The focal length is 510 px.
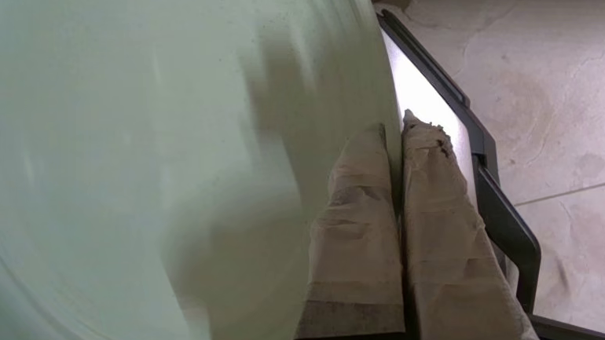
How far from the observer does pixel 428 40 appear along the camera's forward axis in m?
0.68

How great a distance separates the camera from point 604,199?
58.8cm

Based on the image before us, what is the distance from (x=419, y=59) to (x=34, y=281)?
35.7 centimetres

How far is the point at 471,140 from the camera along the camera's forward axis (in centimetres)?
45.8

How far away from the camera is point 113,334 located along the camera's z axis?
21.0cm

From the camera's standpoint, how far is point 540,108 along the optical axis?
2.010 feet

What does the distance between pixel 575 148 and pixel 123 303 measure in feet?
1.88

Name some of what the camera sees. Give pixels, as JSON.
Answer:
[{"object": "plate", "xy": [108, 138]}]

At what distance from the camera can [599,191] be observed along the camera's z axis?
590 millimetres

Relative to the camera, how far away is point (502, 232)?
449 mm

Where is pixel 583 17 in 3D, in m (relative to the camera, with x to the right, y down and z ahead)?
(0.337, -0.183, 0.571)

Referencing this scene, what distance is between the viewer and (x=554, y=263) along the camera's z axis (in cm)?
62.8

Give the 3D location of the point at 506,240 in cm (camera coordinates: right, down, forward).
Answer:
(18.8, 6.5, 44.9)
